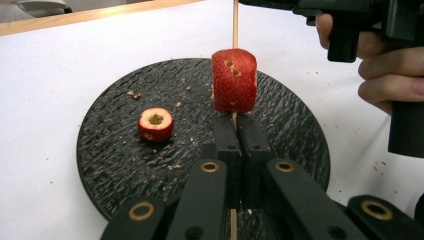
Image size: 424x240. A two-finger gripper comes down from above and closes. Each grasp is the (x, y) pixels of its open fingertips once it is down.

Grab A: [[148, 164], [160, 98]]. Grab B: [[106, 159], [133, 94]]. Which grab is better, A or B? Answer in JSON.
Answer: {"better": "A", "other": "misses"}

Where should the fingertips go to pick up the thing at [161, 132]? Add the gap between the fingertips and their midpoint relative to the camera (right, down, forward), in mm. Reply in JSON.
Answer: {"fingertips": [[124, 124], [184, 130]], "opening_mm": 50, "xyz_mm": [-49, 6, 187]}

